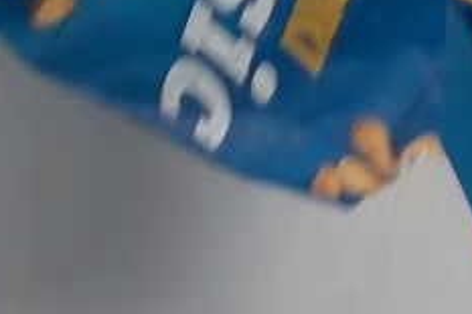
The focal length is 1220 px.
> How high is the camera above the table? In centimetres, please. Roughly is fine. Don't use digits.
thirty centimetres
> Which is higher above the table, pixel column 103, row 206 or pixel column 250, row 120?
pixel column 250, row 120
